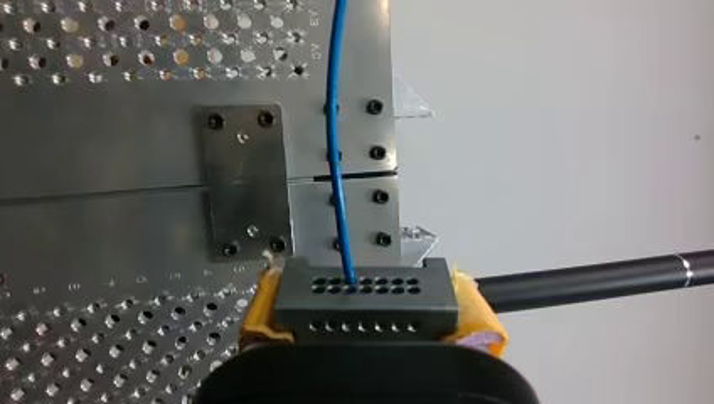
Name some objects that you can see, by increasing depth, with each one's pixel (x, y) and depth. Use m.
- perforated metal panel: [111, 287], 0.321 m
- black rod: [507, 293], 0.409 m

